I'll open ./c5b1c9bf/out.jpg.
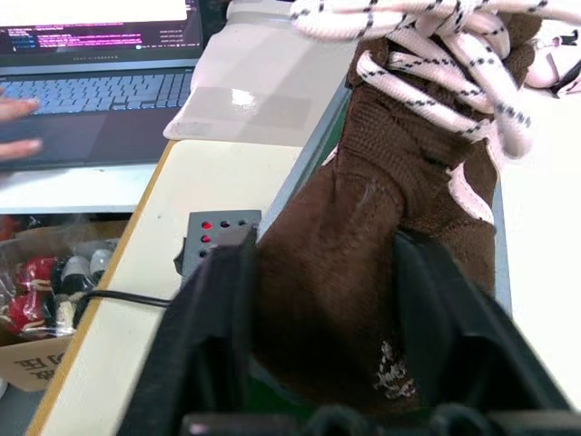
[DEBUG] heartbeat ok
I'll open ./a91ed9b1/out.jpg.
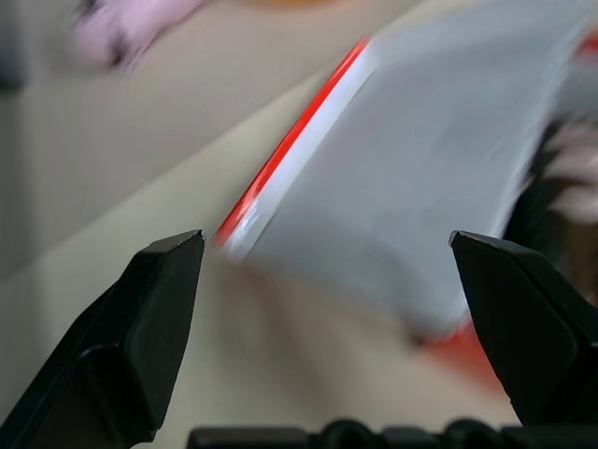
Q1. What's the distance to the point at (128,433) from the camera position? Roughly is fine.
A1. 66 millimetres

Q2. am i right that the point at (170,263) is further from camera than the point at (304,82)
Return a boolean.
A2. false

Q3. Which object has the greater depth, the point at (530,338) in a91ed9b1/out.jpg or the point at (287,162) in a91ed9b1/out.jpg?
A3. the point at (287,162) in a91ed9b1/out.jpg

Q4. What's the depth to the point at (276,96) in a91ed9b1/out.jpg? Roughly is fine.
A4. 309 millimetres

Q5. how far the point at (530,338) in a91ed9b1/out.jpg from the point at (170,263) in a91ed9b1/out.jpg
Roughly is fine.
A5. 74 millimetres

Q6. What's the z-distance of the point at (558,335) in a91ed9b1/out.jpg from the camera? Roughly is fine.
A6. 64 millimetres

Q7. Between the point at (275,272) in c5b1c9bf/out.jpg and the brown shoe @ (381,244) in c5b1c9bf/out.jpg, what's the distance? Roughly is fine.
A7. 29 millimetres

